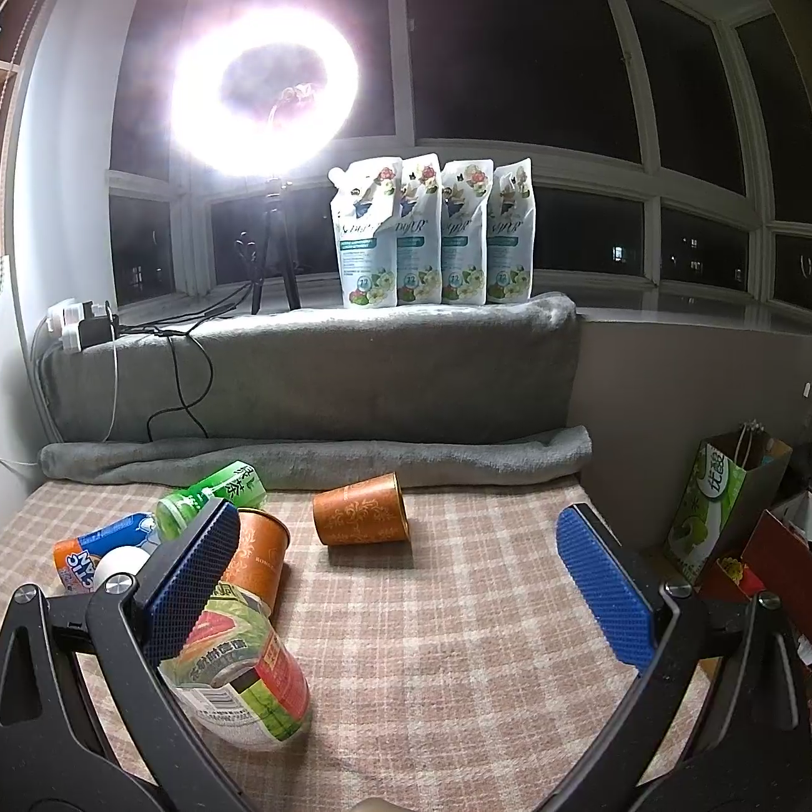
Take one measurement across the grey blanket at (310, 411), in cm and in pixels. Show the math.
Real size ≈ 21.8 cm
Opposite edges: (308, 308), (312, 489)
Apparent size = √((312 − 308)² + (489 − 308)²) = 181 px
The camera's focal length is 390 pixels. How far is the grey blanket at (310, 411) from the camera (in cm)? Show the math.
Distance from the camera = focal length × real size ÷ apparent size = 390 × 21.8 ÷ 181 = 47.0 cm
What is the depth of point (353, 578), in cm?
31.9
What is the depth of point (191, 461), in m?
0.446
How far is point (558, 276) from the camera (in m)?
1.131
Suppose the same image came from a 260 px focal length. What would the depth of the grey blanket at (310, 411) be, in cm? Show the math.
Distance from the camera = focal length × real size ÷ apparent size = 260 × 21.8 ÷ 181 = 31.3 cm
